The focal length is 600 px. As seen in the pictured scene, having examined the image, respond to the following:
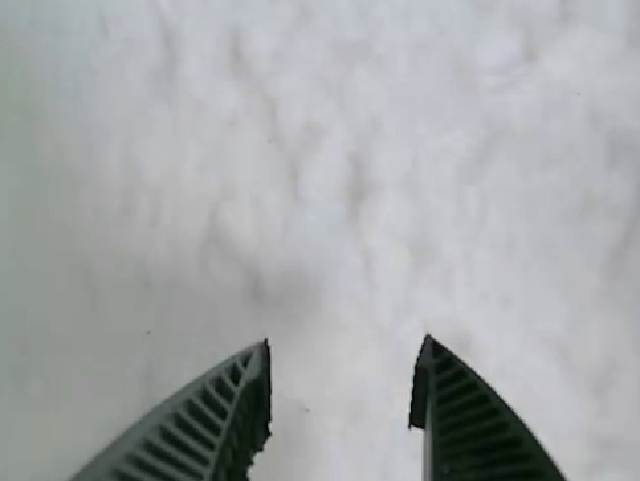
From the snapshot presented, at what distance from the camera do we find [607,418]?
0.492 ft

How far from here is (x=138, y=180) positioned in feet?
0.508

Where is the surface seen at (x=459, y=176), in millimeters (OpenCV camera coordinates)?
(34, -16, 152)

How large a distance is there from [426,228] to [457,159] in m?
0.019

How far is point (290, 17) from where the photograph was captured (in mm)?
154

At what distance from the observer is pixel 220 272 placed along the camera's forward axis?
0.503ft

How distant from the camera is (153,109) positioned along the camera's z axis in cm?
15.5

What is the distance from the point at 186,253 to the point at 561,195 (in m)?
0.094

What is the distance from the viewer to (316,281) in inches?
6.00

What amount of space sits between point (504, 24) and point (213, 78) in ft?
0.242

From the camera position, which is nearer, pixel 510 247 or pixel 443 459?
pixel 443 459

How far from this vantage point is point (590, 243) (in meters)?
0.150

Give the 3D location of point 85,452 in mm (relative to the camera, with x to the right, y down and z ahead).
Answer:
(-60, 54, 153)

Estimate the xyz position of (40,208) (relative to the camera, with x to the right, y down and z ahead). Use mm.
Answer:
(-73, -8, 156)

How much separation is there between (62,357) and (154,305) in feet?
0.090

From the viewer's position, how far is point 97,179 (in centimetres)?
15.5

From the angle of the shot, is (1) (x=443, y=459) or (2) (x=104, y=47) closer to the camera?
(1) (x=443, y=459)

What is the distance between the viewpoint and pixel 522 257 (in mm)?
151

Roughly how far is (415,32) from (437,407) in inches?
3.69

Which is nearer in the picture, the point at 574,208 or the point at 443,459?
the point at 443,459

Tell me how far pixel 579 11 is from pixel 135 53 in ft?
0.367
